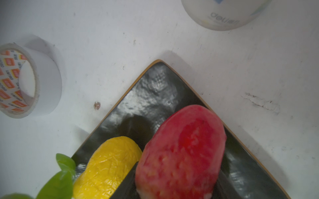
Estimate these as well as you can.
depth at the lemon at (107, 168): 0.099 metres
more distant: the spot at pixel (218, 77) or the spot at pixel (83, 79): the spot at pixel (83, 79)
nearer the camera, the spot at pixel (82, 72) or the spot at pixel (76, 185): the spot at pixel (76, 185)
